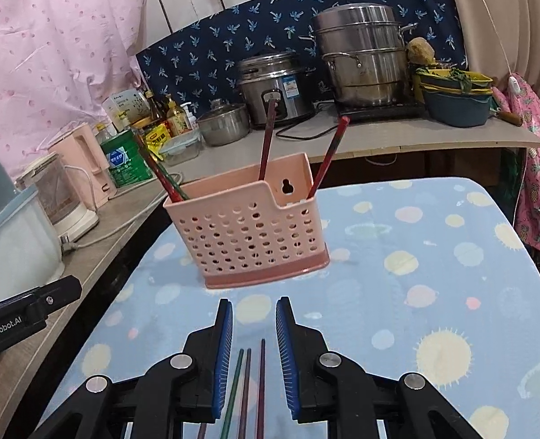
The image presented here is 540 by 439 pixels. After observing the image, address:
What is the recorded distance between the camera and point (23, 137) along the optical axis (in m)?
0.561

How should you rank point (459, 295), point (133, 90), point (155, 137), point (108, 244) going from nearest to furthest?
point (459, 295) < point (108, 244) < point (155, 137) < point (133, 90)

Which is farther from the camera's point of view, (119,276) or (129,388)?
(119,276)

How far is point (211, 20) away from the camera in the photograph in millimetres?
947

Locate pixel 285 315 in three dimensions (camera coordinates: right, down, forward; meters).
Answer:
(0.006, 0.037, 0.103)

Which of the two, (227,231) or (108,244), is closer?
(227,231)

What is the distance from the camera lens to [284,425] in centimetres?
20.6

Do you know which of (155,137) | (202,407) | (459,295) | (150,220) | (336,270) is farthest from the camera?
(155,137)

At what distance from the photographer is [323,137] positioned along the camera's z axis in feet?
2.434

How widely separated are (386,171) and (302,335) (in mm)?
726

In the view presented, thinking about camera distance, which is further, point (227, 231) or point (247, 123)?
point (247, 123)

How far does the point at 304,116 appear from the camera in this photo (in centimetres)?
92.4

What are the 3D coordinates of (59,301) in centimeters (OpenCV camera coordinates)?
(-13.8, 5.2, 13.9)

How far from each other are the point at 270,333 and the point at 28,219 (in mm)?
449

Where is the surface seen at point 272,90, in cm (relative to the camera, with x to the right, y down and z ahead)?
(1.1, -42.5, 84.9)

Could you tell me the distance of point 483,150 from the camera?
618 millimetres

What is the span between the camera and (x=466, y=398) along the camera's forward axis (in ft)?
0.546

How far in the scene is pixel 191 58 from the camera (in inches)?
42.06

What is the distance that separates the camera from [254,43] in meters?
0.998

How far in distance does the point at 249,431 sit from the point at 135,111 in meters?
1.270

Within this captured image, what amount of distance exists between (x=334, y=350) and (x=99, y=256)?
436 millimetres

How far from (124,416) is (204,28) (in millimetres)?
1295

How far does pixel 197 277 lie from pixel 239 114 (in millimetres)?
656
